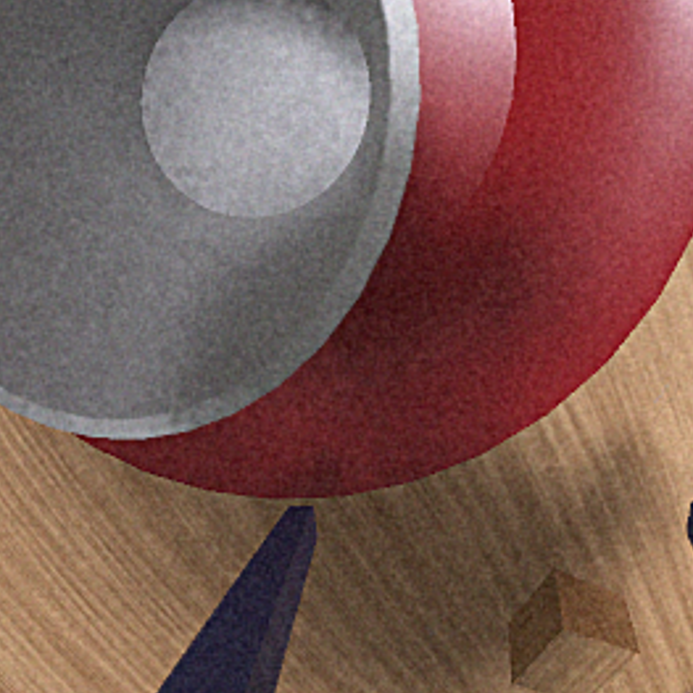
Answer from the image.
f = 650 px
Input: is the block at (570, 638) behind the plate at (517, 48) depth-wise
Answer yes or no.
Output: Yes.
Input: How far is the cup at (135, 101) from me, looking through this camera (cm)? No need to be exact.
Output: 14 centimetres.
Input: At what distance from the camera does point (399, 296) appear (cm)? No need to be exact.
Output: 15 centimetres.
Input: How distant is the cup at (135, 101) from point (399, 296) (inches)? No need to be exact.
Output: 3 inches.
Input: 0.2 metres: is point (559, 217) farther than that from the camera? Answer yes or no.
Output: No.
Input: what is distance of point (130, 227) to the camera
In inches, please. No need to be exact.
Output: 5 inches.
